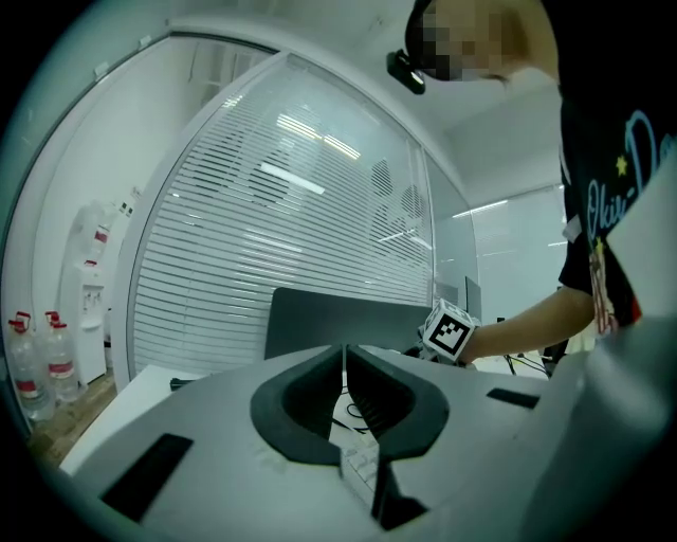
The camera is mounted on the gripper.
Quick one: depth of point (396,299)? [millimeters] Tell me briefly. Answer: Looks like 725 mm.
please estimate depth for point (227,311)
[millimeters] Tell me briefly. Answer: Approximately 358 mm.
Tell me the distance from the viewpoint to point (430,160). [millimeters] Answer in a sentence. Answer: The camera is 1184 mm from point (430,160).
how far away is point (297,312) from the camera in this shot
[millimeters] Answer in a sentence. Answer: Point (297,312) sits about 405 mm away.
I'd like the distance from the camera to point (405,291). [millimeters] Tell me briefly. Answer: Close to 771 mm.
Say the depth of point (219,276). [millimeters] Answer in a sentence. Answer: The depth is 356 mm.
